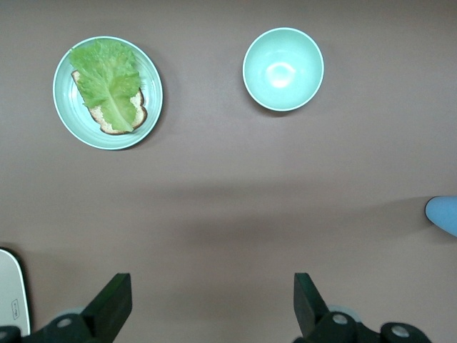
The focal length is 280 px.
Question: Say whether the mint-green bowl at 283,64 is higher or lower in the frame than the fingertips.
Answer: higher

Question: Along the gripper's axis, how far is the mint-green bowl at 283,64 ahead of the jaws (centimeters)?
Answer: 36.2

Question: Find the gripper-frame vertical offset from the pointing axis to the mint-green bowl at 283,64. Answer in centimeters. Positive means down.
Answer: -23.2

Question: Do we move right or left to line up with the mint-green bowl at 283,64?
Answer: right

